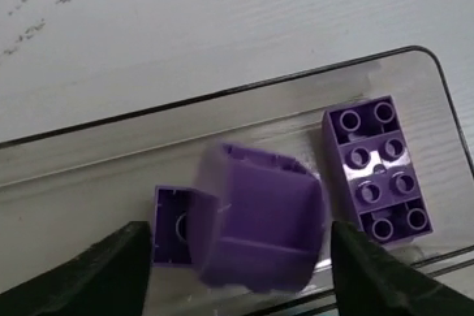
In a depth image where larger numbers mean farther from the camera, which would have the larger value, the flat purple brick seen at [382, 173] or the blurred purple brick seen at [261, 219]?
The flat purple brick
A shout from the camera bounces off each object. Which of the flat purple brick seen at [382, 173] or the blurred purple brick seen at [261, 219] sends its echo back slower?
The flat purple brick
Imagine showing someone this image flipped left-to-right; which object would they see farther right, the blurred purple brick seen at [261, 219] or the flat purple brick seen at [382, 173]?
The blurred purple brick
If this image is rotated 90 degrees clockwise, would the flat purple brick seen at [382, 173] end up below or above the gripper?
Below
